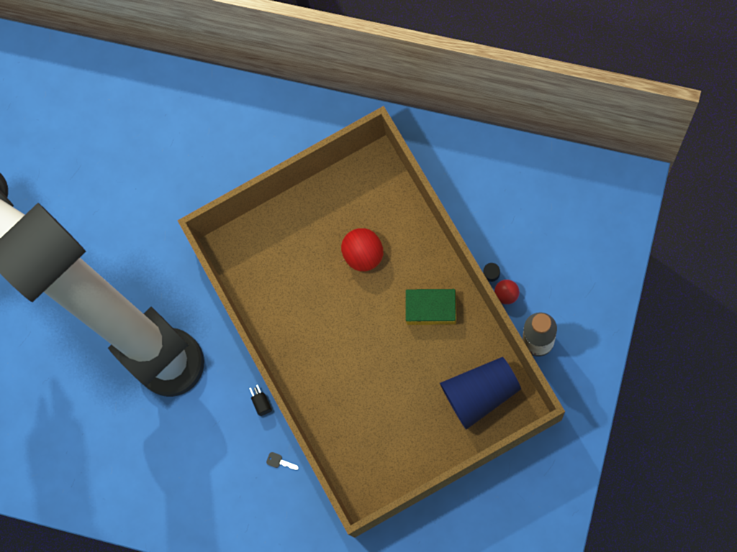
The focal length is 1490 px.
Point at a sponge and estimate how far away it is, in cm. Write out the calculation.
Pixel: (430, 306)
Opposite edges: (405, 306), (455, 306)
Apparent size = 455 - 405 = 50 px
Real size ≈ 8.5 cm
Distance = focal length × real size / apparent size = 1490 × 8.5 / 50 = 253.3 cm
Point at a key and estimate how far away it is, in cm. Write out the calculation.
Pixel: (278, 461)
Opposite edges: (267, 457), (297, 468)
Apparent size = √((297 - 267)² + (468 - 457)²) = 32 px
Real size ≈ 5.4 cm
Distance = focal length × real size / apparent size = 1490 × 5.4 / 32 = 251.4 cm
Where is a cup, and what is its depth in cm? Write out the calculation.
Pixel: (480, 390)
Opposite edges: (452, 406), (513, 372)
Apparent size = √((513 - 452)² + (406 - 372)²) = 70 px
Real size ≈ 11.6 cm
Distance = focal length × real size / apparent size = 1490 × 11.6 / 70 = 246.9 cm
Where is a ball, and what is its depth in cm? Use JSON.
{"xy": [507, 292], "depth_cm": 252.3}
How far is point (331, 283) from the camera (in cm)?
259.1
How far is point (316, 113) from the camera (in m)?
2.663
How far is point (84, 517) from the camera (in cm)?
254.0
